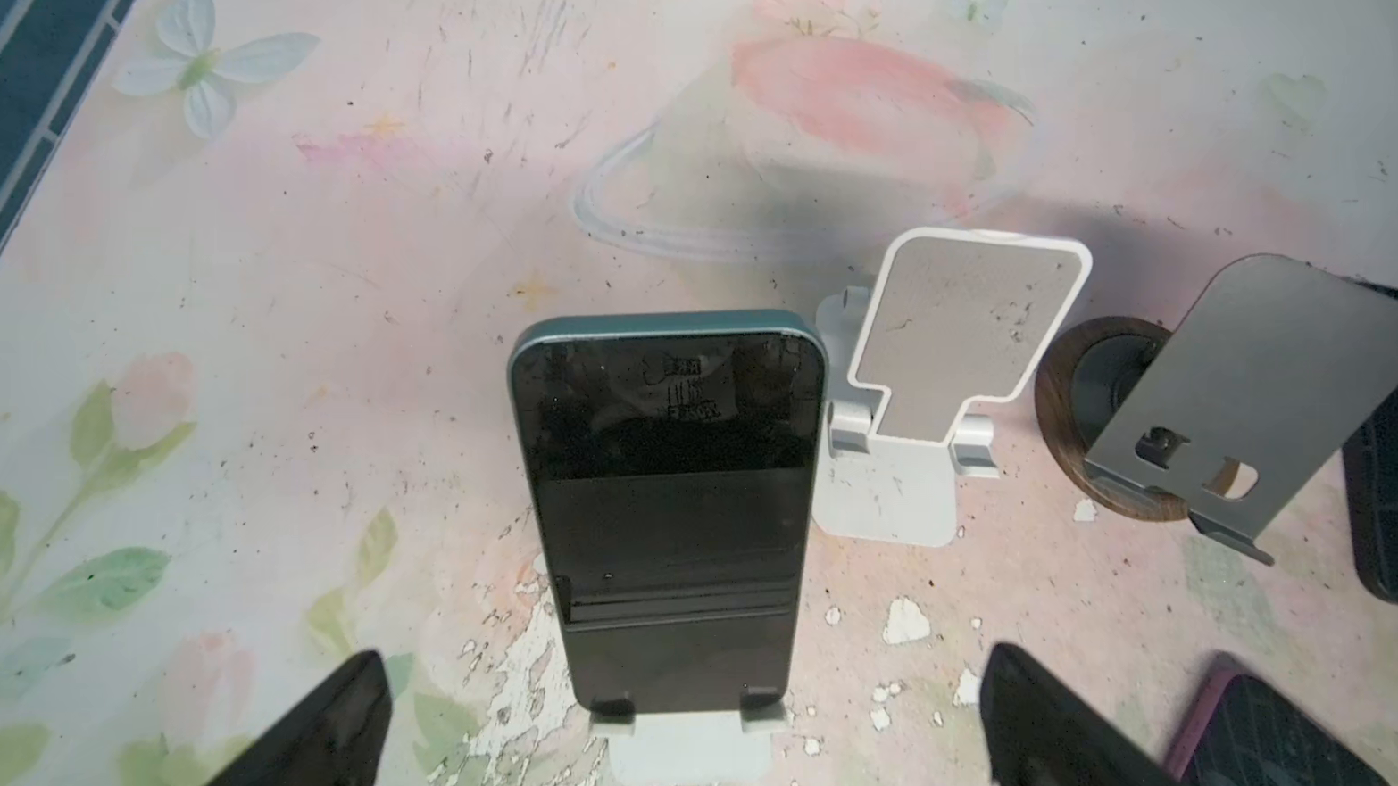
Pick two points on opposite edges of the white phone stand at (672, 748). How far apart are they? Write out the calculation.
Physical span ≈ 6.5 cm
Endpoints: (609, 752), (770, 743)
Apparent span = √((770 - 609)² + (752 - 743)²) = 161 px
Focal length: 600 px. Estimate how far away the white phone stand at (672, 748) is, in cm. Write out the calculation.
Distance = focal length · physical span / apparent span = 600 · 6.5 / 161 = 24.2 cm
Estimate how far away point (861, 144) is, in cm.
33.9
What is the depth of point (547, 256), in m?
0.315
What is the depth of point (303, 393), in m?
0.291
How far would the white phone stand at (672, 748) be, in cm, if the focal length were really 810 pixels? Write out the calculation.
Distance = focal length · physical span / apparent span = 810 · 6.5 / 161 = 32.7 cm
